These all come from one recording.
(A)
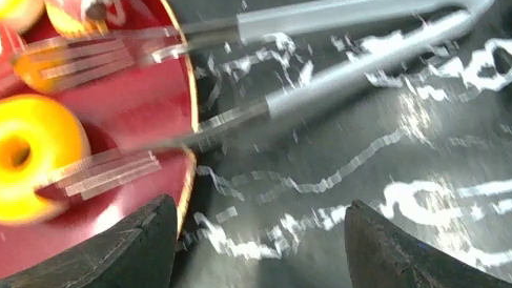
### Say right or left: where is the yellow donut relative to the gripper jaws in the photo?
left

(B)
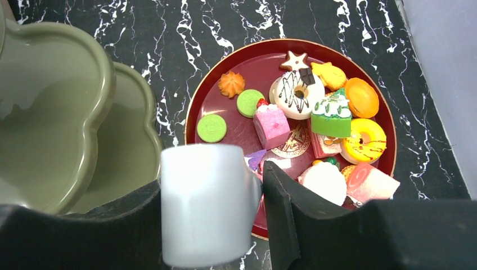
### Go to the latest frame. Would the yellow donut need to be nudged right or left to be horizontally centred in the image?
left

